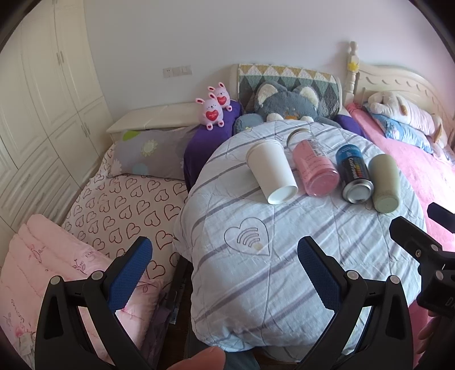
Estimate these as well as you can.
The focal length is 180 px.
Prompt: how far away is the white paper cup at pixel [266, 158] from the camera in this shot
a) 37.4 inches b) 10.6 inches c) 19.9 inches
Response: b

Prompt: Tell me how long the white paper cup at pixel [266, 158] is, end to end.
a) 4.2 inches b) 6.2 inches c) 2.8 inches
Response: a

